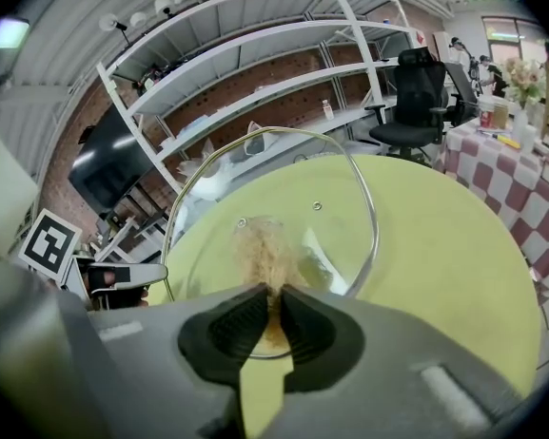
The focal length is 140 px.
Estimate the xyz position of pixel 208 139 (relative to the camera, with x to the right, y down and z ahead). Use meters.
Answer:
(-0.531, -0.645, 0.995)

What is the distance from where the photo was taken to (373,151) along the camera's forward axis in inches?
49.87

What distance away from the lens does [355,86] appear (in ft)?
4.41

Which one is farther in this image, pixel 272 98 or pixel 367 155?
pixel 272 98

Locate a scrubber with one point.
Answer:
[262, 249]

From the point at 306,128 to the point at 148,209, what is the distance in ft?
7.07

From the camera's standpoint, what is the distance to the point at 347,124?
5.211 ft

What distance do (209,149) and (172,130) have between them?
2.568ft

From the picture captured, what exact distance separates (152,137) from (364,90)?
111.96 inches

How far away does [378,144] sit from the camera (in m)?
1.29

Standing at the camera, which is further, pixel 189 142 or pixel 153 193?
pixel 153 193

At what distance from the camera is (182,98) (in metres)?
1.01

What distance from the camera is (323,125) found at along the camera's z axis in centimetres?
102.9

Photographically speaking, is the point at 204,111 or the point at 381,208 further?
the point at 204,111

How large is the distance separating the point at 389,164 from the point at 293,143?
0.98 meters

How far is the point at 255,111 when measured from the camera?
4.467 feet

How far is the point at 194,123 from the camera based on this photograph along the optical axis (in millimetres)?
825

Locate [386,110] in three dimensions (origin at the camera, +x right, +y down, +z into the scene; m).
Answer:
(1.623, -1.532, 1.410)
